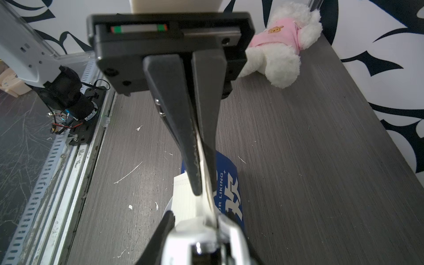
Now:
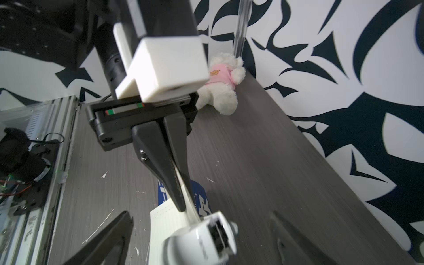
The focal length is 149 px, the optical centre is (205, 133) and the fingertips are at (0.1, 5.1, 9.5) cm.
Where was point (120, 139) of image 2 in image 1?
[131, 77]
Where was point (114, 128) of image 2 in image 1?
[118, 54]
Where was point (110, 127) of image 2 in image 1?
[112, 51]
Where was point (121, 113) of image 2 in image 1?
[131, 34]
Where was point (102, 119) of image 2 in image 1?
[104, 37]
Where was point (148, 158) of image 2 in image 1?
[164, 112]
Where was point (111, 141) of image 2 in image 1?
[117, 75]
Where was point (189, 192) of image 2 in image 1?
[210, 172]
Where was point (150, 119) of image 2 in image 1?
[171, 51]
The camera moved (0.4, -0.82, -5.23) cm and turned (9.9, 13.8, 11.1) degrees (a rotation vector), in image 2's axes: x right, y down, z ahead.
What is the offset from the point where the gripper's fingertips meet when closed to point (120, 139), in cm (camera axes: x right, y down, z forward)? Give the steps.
In image 1: (131, 77)
Lens distortion: small
With the camera's turn undone = (131, 77) rotated by (-9.9, -13.8, -11.1) degrees = (75, 118)
Disparity in x = 75 - 120 = -45 px
Pixels from centre = 75 - 205 = -130 px
Depth = (focal length · move right - pixels from centre · move ahead) / disparity = (149 · 0.4 - (-130) · (-5.23)) / (-45) = (59.6 - 679.9) / (-45) = -620.3 / (-45) = 13.8 cm
Right of the camera = (x - centre x) · depth / focal length = (120 - 205) · 13.8 / 149 = -7.9 cm
Down from the camera = (y - centre y) · depth / focal length = (139 - 133) · 13.8 / 149 = 0.6 cm
From the fingertips = (right, down, depth) - fingertips = (-7.9, 0.6, 13.8) - (0.1, 5.1, 9.5) = (-8.0, -4.5, 4.3) cm
Between the fingers? no
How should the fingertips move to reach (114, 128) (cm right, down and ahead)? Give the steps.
In image 1: (118, 54)
Lens distortion: small
With the camera's turn undone = (118, 54) rotated by (-9.9, -13.8, -11.1) degrees = (56, 96)
Disparity in x = 56 - 114 = -58 px
Pixels from centre = 56 - 205 = -149 px
Depth = (focal length · move right - pixels from centre · move ahead) / disparity = (149 · 0.4 - (-149) · (-5.23)) / (-58) = (59.6 - 779.27) / (-58) = -719.67 / (-58) = 12.4 cm
Right of the camera = (x - centre x) · depth / focal length = (114 - 205) · 12.4 / 149 = -7.6 cm
Down from the camera = (y - centre y) · depth / focal length = (128 - 133) · 12.4 / 149 = -0.4 cm
From the fingertips = (right, down, depth) - fingertips = (-7.6, -0.4, 12.4) - (0.1, 5.1, 9.5) = (-7.7, -5.5, 2.9) cm
Between the fingers? no
